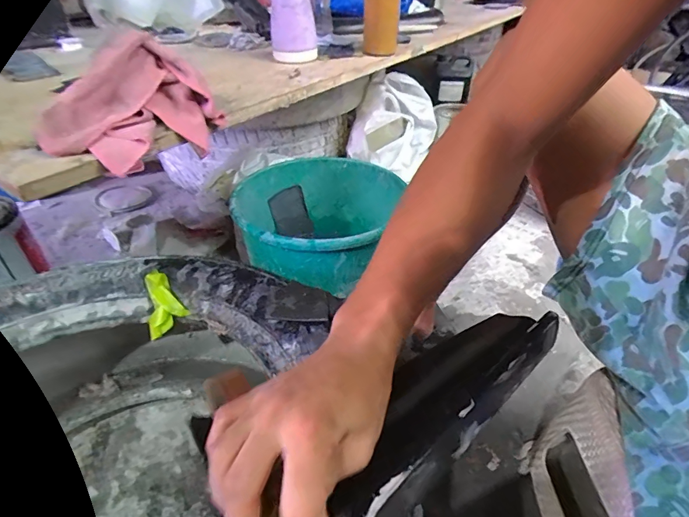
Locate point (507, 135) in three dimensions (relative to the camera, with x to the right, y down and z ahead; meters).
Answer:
(0.128, -0.096, 0.313)

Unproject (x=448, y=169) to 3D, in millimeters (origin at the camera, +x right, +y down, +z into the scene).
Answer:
(87, -74, 334)

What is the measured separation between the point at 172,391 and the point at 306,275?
0.264 metres

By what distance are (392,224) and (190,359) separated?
0.470 metres

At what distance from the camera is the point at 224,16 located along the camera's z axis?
105.3cm

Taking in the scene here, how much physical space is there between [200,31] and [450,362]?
975 millimetres

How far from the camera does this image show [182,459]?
21.51 inches

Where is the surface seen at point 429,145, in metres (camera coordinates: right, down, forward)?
(0.249, -0.332, 1.174)

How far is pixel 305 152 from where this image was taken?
111.2cm

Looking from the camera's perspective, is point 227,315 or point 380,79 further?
point 380,79

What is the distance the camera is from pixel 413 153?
1167 millimetres

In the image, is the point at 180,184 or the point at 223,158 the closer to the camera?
the point at 223,158

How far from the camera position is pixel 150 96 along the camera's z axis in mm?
486

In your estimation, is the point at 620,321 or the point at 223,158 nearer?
the point at 620,321

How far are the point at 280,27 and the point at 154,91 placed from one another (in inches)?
12.81

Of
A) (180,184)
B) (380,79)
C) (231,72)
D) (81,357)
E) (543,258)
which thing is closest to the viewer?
(81,357)

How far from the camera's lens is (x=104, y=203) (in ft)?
3.596

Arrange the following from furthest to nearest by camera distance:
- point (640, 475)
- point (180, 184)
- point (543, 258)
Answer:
1. point (180, 184)
2. point (543, 258)
3. point (640, 475)

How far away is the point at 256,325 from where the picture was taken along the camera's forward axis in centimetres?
45.4

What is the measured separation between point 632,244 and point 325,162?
0.490 m

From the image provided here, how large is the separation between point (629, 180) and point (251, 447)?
16.16 inches

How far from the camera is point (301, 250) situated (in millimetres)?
527

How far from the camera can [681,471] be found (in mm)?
313
